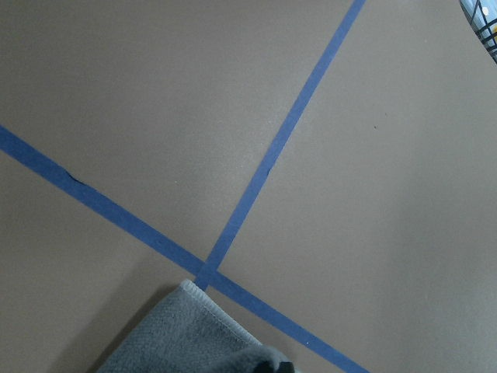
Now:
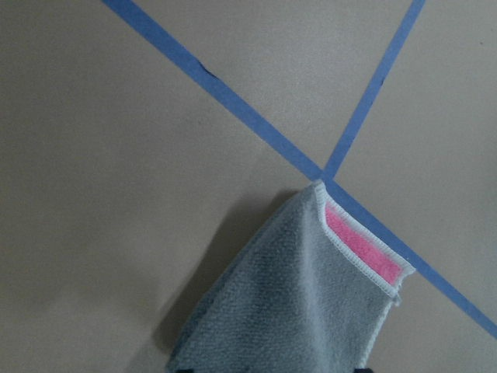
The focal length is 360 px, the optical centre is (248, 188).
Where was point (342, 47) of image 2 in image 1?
[223, 145]
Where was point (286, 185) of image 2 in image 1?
[164, 280]
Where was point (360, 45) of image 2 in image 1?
[243, 141]
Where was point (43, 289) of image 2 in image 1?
out of view
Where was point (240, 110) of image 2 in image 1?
[112, 213]
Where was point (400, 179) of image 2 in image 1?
[293, 262]
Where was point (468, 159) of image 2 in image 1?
[369, 237]
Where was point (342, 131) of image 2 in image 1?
[226, 223]
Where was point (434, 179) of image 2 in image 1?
[332, 260]
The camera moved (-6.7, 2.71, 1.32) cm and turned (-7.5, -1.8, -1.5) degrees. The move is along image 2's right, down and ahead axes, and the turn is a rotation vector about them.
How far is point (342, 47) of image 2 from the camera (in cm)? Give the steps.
In image 1: (223, 145)
Lens distortion: small
Without the rotation = (223, 145) rotated by (7.5, 1.8, 1.5) degrees = (236, 96)
Disparity in x = 236 - 342 = -106 px
Pixels from centre = 236 - 248 = -12 px
Depth = (focal length * move right - pixels from centre * move ahead) / disparity = (360 * (-6.7) - (-12) * 1.32) / (-106) = (-2412 - (-15.84)) / (-106) = -2396.16 / (-106) = 22.6 cm
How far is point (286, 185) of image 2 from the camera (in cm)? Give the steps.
In image 1: (164, 280)
Lens distortion: small
Without the rotation = (164, 280) rotated by (7.5, 1.8, 1.5) degrees = (176, 229)
Disparity in x = 176 - 286 = -110 px
Pixels from centre = 176 - 248 = -72 px
Depth = (focal length * move right - pixels from centre * move ahead) / disparity = (360 * (-6.7) - (-72) * 1.32) / (-110) = (-2412 - (-95.04)) / (-110) = -2316.96 / (-110) = 21.1 cm
